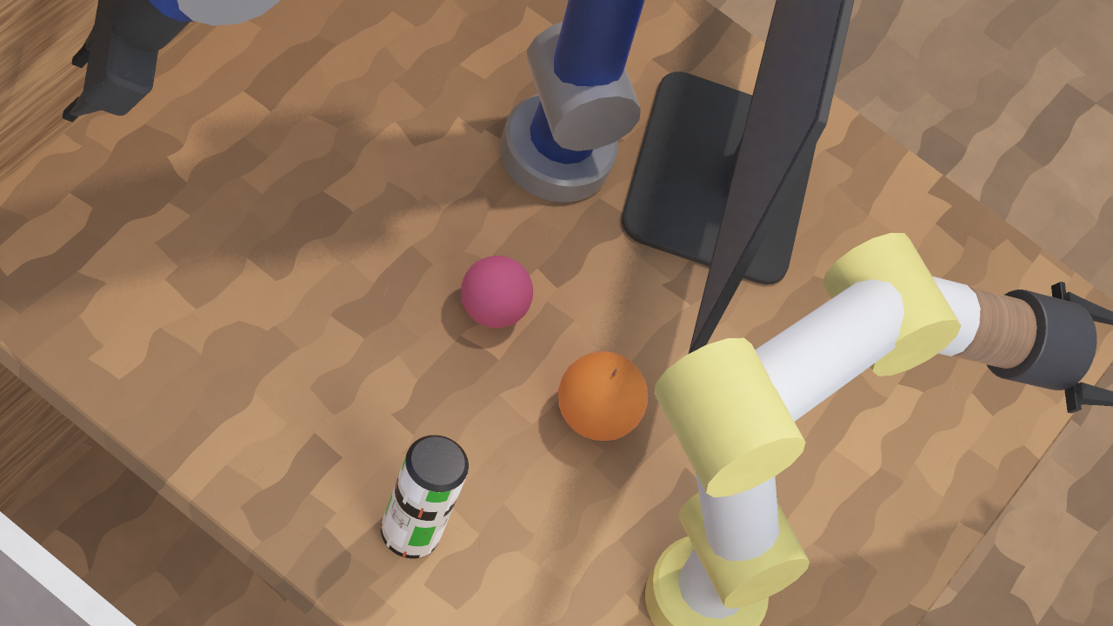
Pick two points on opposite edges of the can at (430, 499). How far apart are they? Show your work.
Actual size ~ 5.2 cm
Edges: (394, 485), (452, 508)
Size in the image = sqrt((452 - 394)**2 + (508 - 485)**2) = 62 px
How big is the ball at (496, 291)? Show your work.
Actual size ~ 6.5 cm
Edges: (496, 256), (496, 327)
Size in the image = 327 - 256 = 71 px
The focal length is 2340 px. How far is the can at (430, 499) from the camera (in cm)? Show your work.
Distance = focal length * actual size / size in the image = 2340 * 5.2 / 62 = 196.3 cm
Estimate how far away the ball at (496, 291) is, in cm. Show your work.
Distance = focal length * actual size / size in the image = 2340 * 6.5 / 71 = 214.2 cm
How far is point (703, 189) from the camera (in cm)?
230.2
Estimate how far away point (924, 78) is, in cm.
343.8
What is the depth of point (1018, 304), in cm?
195.1
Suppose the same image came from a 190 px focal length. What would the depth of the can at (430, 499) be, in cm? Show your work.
Distance = focal length * actual size / size in the image = 190 * 5.2 / 62 = 15.9 cm
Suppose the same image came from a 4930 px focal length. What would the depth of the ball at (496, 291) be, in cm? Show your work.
Distance = focal length * actual size / size in the image = 4930 * 6.5 / 71 = 451.3 cm
